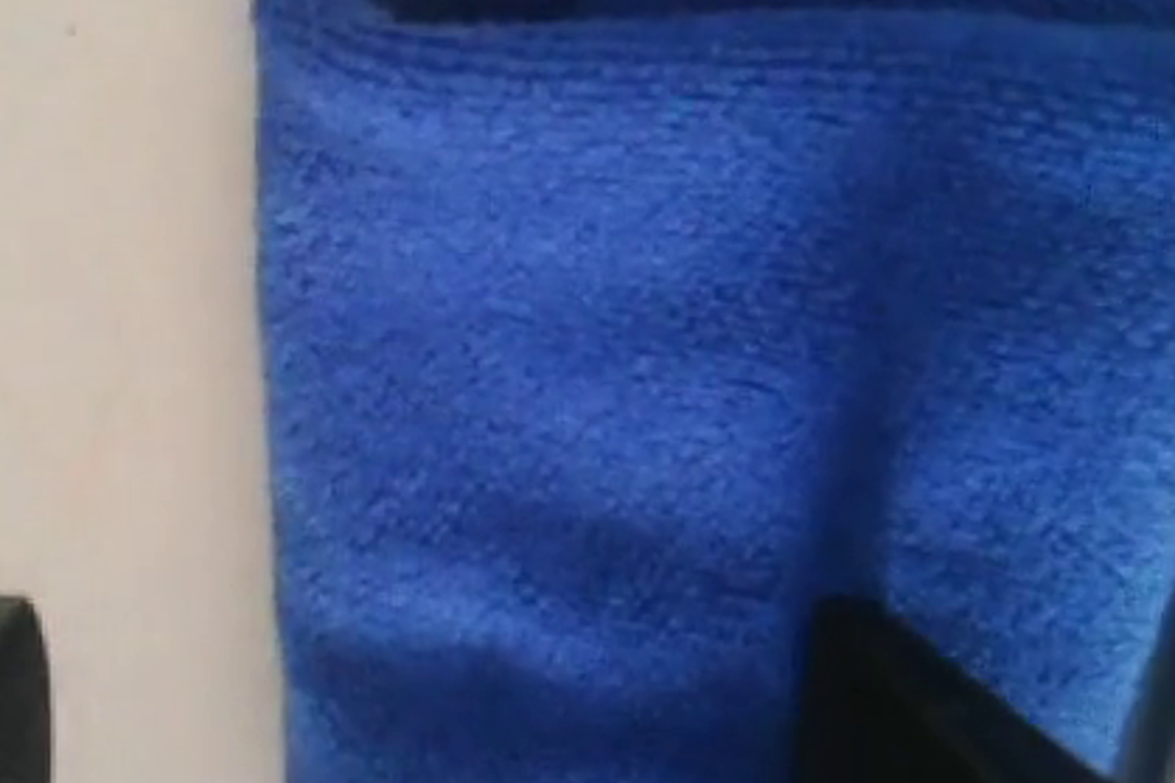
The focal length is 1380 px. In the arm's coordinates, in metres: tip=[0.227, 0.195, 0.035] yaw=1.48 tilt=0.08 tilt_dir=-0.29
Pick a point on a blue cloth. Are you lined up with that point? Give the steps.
Blue cloth: at (671, 385)
Spot straight below the gripper: (437, 627)
Offset right in the image ≈ 0.019 m
Offset up in the image ≈ 0.028 m
Image right, in the arm's axes = (cos(yaw), sin(yaw)) = (cos(1.48), sin(1.48)) = (0.091, 0.996)
Image up, in the arm's axes = (-sin(yaw), cos(yaw)) = (-0.996, 0.091)
Move = offset right × image right + offset up × image up = 0.019 × (0.091, 0.996) + 0.028 × (-0.996, 0.091) = (-0.026, 0.021) m
Target = tip + move = (0.227, 0.195) + (-0.026, 0.021) = (0.201, 0.216) m
Distance to move = √((-0.026)² + 0.021²) = 0.033 m
Lined up (within 0.02 m)? 0.033 ≥ 0.02, so no
